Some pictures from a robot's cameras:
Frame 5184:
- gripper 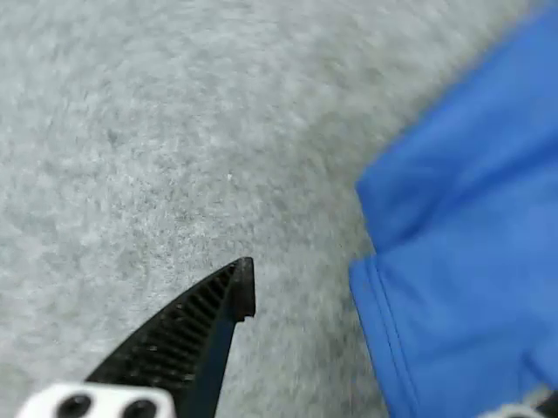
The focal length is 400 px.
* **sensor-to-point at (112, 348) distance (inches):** 8
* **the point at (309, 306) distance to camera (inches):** 8
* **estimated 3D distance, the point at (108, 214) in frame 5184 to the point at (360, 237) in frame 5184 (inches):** 5
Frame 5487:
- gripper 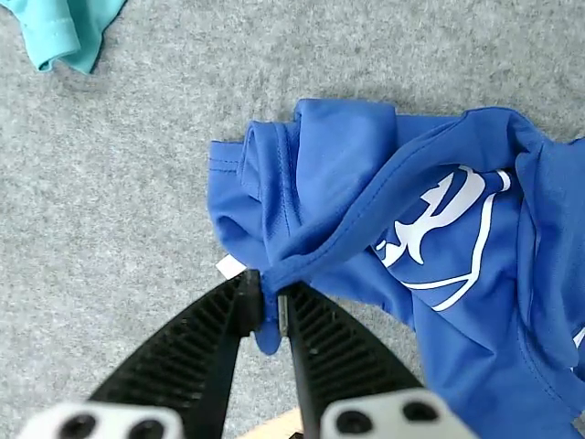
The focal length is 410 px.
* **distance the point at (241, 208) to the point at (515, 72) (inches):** 7
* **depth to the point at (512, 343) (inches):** 9
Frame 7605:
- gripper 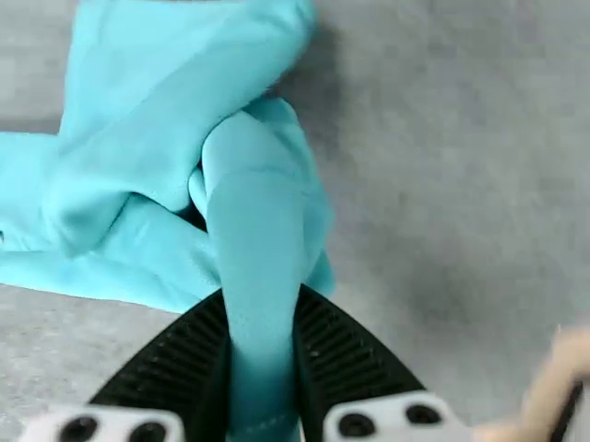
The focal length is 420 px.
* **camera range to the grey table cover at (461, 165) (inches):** 10
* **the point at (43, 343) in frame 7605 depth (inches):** 11
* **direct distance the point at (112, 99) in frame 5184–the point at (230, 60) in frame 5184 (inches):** 3
